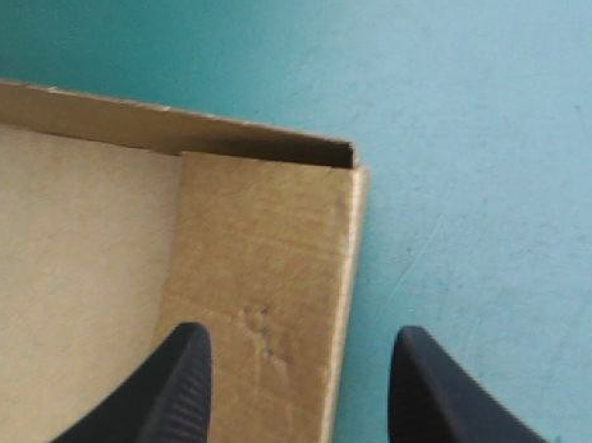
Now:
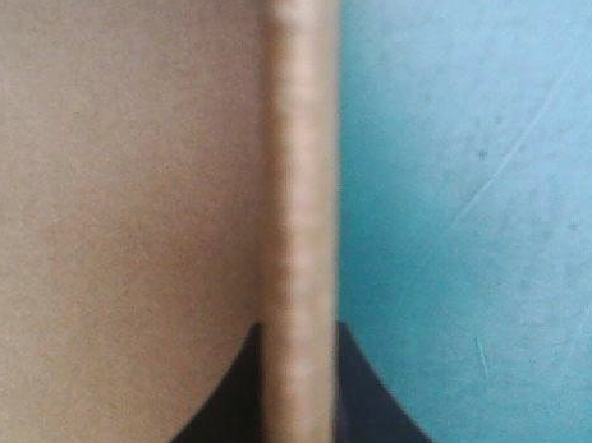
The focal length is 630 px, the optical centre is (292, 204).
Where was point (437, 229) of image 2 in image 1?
[390, 289]
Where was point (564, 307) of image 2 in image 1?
[459, 330]
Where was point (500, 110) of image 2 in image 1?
[416, 227]
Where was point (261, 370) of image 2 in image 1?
on the gripper
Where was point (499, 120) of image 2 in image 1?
[416, 232]
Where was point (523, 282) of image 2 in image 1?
[436, 317]
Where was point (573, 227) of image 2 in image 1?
[458, 287]
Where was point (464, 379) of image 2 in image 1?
hidden
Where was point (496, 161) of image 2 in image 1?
[417, 253]
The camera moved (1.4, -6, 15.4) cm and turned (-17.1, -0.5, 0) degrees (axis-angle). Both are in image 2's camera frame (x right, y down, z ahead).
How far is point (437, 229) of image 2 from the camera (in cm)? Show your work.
In image 1: (390, 289)
Lens distortion: small
Without the rotation = (390, 289) rotated by (17.1, 0.5, 0) degrees = (396, 100)
Parallax in y = 100 - 229 = -129 px
Pixels from centre = 100 - 204 = -104 px
Depth = (focal length × move down - pixels from centre × move ahead) / parallax = (630 × (-6) - (-104) × 15.4) / (-129) = (-3780 - (-1601.6)) / (-129) = -2178.4 / (-129) = 16.9 cm
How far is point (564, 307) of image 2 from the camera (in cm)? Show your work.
In image 1: (459, 330)
Lens distortion: small
Without the rotation = (459, 330) rotated by (17.1, 0.5, 0) degrees = (462, 140)
Parallax in y = 140 - 307 = -167 px
Pixels from centre = 140 - 204 = -64 px
Depth = (focal length × move down - pixels from centre × move ahead) / parallax = (630 × (-6) - (-64) × 15.4) / (-167) = (-3780 - (-985.6)) / (-167) = -2794.4 / (-167) = 16.7 cm
